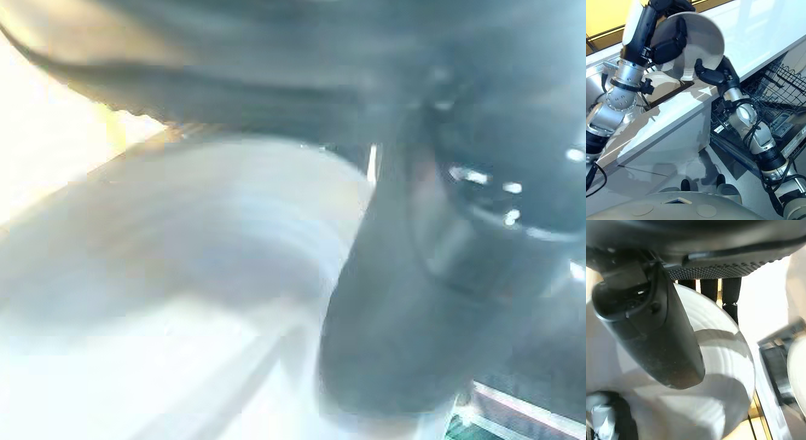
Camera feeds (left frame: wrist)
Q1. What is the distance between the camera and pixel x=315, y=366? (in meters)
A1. 0.100m

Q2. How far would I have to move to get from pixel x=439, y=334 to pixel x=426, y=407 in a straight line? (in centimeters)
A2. 2.6cm

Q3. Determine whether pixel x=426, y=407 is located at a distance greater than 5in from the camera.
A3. no

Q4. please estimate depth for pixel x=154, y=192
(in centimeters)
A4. 9.8cm

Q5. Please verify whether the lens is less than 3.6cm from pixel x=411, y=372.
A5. no

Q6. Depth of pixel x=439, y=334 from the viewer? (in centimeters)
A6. 6.2cm

